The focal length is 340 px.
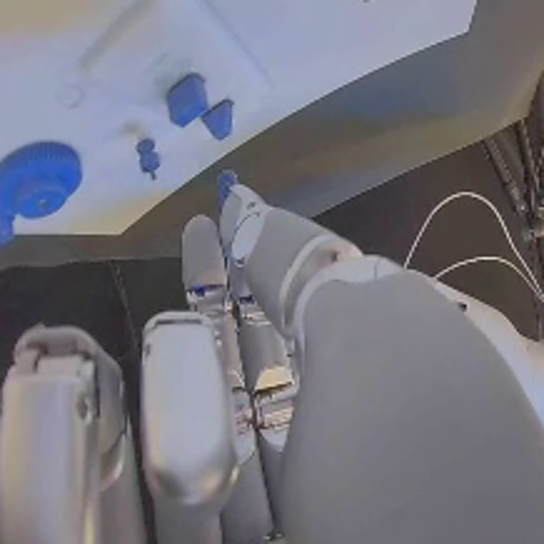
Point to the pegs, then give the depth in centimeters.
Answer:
[198, 108], 19.4 centimeters

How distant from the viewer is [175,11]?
0.483 ft

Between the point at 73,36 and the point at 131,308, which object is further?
the point at 131,308

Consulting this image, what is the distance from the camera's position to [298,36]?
19.3 cm

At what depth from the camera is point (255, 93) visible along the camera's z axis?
0.238 metres

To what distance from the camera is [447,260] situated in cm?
62.3

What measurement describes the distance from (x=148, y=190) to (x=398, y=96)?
26.2cm

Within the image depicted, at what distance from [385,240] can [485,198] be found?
0.225m

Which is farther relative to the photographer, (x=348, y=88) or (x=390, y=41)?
(x=348, y=88)

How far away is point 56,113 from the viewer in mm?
173

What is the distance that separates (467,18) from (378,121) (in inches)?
6.33

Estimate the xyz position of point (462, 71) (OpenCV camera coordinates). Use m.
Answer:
(0.192, -0.178, 0.299)

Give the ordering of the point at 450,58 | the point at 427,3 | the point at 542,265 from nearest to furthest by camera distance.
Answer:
the point at 427,3 < the point at 450,58 < the point at 542,265

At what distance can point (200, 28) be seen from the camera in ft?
0.535

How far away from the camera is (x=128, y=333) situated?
0.992 meters

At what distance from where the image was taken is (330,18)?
0.185m

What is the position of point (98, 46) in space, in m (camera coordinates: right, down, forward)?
(-0.087, -0.090, 0.147)

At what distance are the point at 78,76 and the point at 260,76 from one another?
0.115 metres
